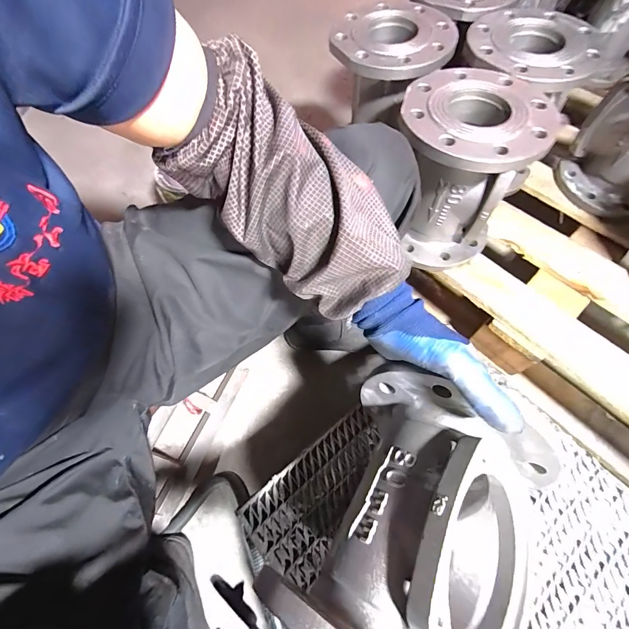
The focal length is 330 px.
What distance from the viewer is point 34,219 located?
15.6 cm

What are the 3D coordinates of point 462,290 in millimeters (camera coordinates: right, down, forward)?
(255, -41, 569)

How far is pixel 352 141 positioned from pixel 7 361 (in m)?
0.309

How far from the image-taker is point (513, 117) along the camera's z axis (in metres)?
0.413

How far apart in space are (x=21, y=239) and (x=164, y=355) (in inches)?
8.63

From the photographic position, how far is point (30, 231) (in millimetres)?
156

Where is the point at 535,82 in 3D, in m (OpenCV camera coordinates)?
(0.303, -0.318, 0.454)

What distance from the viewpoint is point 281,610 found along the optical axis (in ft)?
0.684

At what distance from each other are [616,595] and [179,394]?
54.8cm

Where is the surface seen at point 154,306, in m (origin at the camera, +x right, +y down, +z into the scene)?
(-0.166, -0.009, 0.343)

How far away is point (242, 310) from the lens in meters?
0.375

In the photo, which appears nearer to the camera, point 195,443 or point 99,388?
point 99,388

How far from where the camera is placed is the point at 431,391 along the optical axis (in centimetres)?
30.9

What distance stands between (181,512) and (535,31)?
969 mm

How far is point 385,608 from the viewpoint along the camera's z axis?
0.222m

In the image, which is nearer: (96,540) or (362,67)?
(96,540)

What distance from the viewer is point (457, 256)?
1.868 feet

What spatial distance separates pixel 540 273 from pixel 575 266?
0.167ft

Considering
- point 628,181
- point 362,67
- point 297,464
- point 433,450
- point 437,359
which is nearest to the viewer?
point 437,359

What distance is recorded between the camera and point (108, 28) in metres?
0.148

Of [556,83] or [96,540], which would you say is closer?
[96,540]

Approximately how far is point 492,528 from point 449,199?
1.347 ft

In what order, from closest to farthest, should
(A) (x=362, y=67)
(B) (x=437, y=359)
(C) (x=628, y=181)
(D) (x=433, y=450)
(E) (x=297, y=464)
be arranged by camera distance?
(B) (x=437, y=359)
(D) (x=433, y=450)
(E) (x=297, y=464)
(A) (x=362, y=67)
(C) (x=628, y=181)
